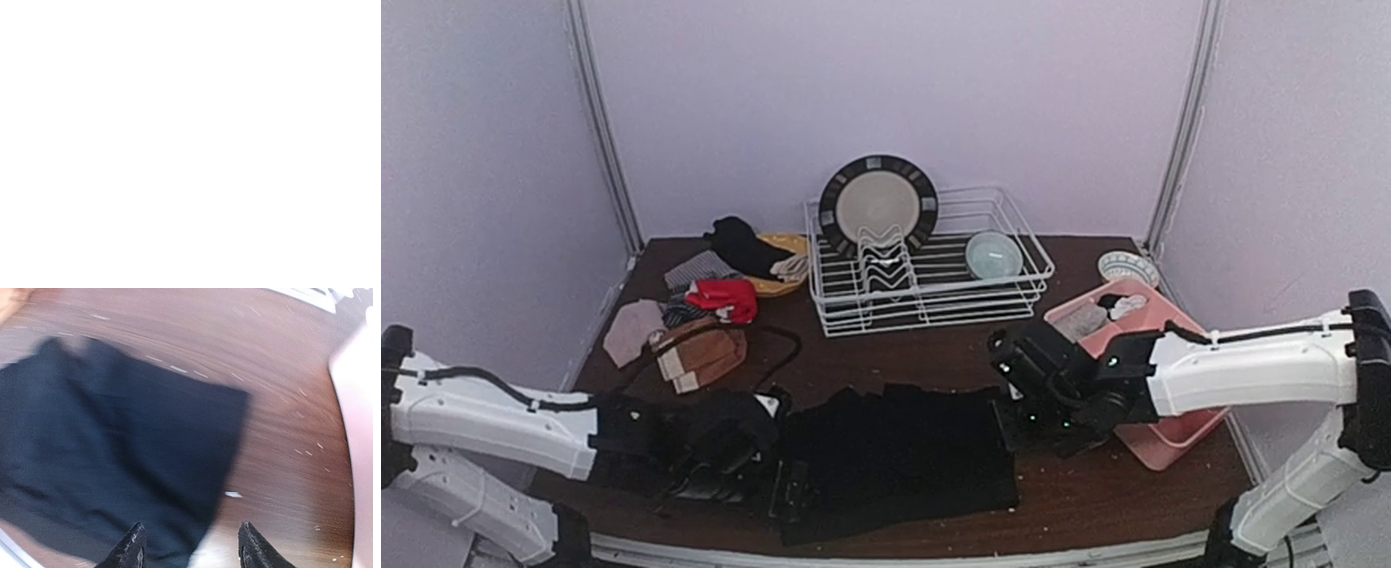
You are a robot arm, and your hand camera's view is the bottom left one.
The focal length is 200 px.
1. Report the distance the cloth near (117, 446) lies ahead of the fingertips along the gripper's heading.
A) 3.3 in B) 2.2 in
A
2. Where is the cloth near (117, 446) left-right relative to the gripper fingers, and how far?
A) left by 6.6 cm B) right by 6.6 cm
A
